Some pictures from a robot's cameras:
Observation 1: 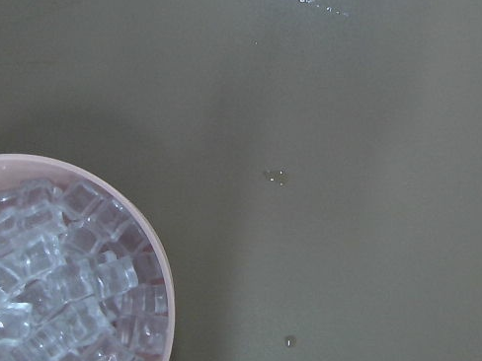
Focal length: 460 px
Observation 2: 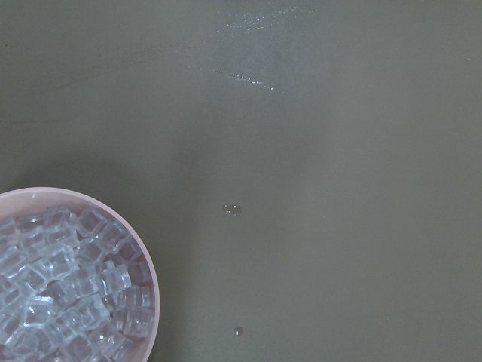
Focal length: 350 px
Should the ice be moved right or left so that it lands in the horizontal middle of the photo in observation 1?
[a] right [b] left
[a]
